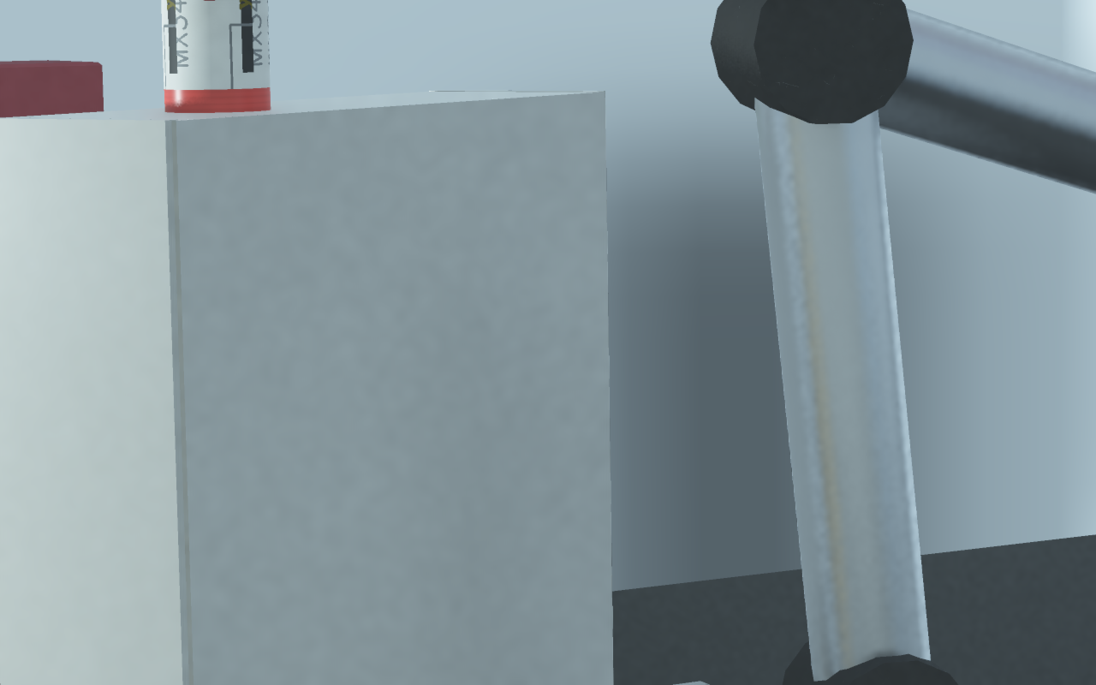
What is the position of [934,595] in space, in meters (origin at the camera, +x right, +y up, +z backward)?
(0.958, -0.627, -7.192)

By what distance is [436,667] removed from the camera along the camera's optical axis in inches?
79.60

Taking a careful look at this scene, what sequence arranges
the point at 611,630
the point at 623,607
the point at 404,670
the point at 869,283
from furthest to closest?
the point at 623,607 > the point at 611,630 > the point at 404,670 > the point at 869,283

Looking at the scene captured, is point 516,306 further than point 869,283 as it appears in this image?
Yes

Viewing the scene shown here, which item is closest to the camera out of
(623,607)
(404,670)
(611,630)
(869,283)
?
(869,283)

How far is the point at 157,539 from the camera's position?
1791 millimetres

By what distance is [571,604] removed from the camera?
2.170m

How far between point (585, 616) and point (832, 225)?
0.529 metres

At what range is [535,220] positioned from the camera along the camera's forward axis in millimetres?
2102

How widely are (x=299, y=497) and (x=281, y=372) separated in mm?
85

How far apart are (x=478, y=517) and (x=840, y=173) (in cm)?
43.8

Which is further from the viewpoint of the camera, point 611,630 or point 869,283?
point 611,630

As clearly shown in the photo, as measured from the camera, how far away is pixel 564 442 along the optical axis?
84.68 inches

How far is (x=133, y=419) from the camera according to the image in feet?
5.877

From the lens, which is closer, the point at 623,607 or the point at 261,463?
the point at 261,463

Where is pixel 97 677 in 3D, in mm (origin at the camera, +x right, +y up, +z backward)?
(-284, -211, -1830)

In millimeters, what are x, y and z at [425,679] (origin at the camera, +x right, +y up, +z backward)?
(-85, -234, -2011)

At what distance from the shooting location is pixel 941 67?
70.66 inches

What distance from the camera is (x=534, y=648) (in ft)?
6.987

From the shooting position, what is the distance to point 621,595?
23.798 feet

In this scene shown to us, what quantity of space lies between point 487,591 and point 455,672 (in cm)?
6.6

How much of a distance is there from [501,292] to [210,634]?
38.3 cm

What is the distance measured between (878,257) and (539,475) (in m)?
0.432
